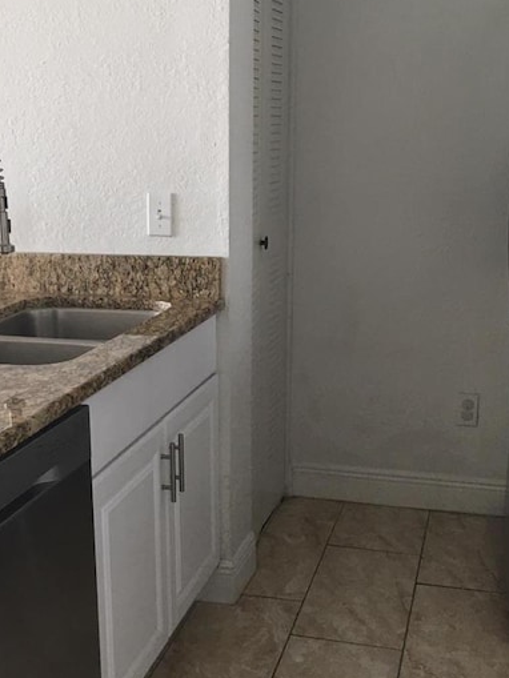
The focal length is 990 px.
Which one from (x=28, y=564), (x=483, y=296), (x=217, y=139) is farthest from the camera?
(x=483, y=296)

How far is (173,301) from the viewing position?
2729mm

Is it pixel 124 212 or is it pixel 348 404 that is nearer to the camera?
pixel 124 212

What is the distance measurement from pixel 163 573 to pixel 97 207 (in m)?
1.04

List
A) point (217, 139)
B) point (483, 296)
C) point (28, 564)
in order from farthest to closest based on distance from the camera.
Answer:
point (483, 296) → point (217, 139) → point (28, 564)

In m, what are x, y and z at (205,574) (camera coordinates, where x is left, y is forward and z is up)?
(0.13, 2.73, -0.66)

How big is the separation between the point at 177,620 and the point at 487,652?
0.85 metres

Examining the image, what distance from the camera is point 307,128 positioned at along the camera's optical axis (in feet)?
11.6

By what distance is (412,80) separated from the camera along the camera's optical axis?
3436mm

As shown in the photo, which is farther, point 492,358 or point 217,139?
point 492,358

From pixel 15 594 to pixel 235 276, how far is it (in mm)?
1427

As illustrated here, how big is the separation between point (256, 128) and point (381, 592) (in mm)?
1458

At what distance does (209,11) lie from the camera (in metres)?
2.59

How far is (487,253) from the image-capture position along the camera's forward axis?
3.47m

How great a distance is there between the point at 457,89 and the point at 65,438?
2189 mm

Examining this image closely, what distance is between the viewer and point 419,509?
3679 mm

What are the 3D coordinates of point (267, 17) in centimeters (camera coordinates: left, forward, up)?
(-3, 311, 97)

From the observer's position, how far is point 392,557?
3256 millimetres

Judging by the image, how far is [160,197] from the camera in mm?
2713

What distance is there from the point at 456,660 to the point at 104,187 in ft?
5.21

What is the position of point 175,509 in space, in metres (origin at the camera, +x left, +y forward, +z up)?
(0.20, 2.42, -0.42)

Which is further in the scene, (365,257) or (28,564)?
(365,257)

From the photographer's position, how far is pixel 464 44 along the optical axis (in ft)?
11.1
